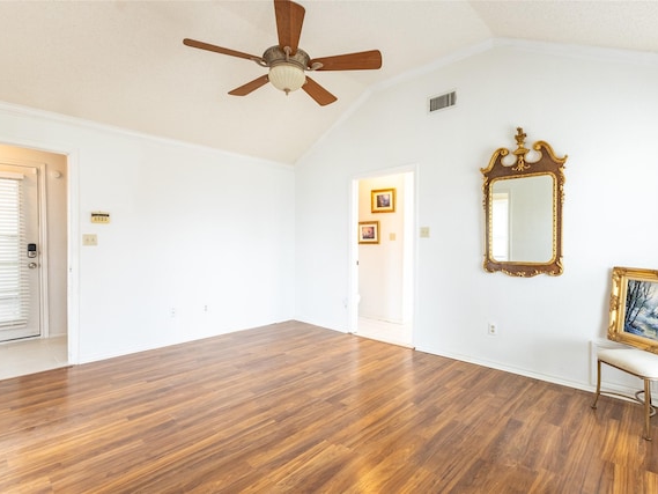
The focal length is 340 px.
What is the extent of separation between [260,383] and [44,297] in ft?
11.6

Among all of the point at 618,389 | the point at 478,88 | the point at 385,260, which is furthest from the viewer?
the point at 385,260

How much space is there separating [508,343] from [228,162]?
406cm

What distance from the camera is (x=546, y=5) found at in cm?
236

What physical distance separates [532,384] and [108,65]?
4.71 meters

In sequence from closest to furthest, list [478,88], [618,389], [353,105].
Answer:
[618,389]
[478,88]
[353,105]

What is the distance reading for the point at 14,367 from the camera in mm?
3531

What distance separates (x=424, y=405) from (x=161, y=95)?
3828 millimetres

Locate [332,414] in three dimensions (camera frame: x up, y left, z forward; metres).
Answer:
(-1.24, -0.03, 2.51)

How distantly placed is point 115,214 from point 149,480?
287 centimetres

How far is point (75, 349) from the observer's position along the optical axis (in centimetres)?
357

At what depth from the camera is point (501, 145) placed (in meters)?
3.27

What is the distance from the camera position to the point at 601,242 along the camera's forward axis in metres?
2.76

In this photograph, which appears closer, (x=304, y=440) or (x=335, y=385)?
(x=304, y=440)

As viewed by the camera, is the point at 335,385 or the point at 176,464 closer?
the point at 176,464

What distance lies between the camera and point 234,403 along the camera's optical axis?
2.73 meters

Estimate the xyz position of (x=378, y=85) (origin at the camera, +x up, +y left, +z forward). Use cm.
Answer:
(205, -64, 429)

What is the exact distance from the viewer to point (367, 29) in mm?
3095

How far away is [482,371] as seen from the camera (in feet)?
10.7

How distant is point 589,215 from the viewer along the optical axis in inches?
111

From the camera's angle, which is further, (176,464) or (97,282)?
(97,282)

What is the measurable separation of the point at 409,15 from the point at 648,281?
2.86 metres

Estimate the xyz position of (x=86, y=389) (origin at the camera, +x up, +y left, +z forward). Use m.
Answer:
(-1.22, 2.08, 3.00)
